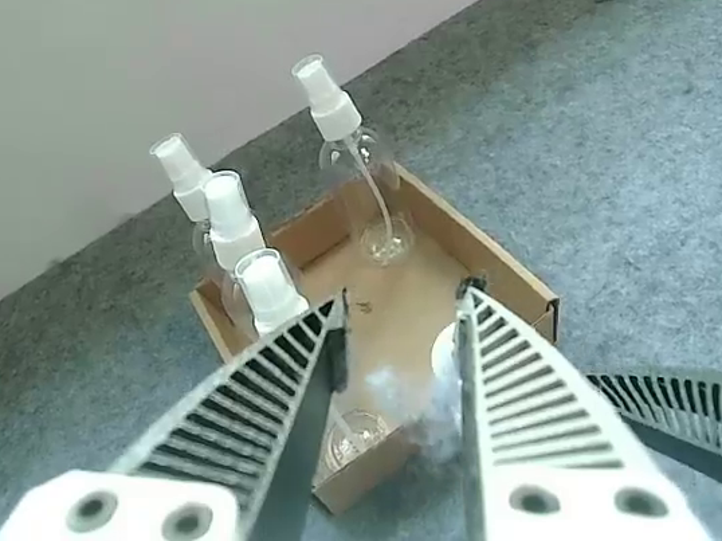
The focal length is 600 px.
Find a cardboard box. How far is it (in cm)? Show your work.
Location: (404, 305)
Endpoints: (292, 219), (429, 388)
Size in the image = √((429 − 292)² + (388 − 219)²) = 218 px
Physical size ≈ 13.4 cm
Depth = focal length × physical size / size in the image = 600 × 13.4 / 218 = 36.9 cm
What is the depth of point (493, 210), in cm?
39.8
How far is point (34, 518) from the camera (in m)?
0.07
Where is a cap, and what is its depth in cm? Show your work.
Location: (334, 114)
Endpoints: (304, 58), (347, 136)
Size in the image = √((347 − 304)² + (136 − 58)²) = 89 px
Physical size ≈ 4.4 cm
Depth = focal length × physical size / size in the image = 600 × 4.4 / 89 = 29.7 cm
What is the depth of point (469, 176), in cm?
42.4
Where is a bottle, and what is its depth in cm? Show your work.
Location: (356, 161)
Endpoints: (325, 171), (385, 145)
Size in the image = √((385 − 325)² + (171 − 145)²) = 65 px
Physical size ≈ 3.7 cm
Depth = focal length × physical size / size in the image = 600 × 3.7 / 65 = 34.2 cm
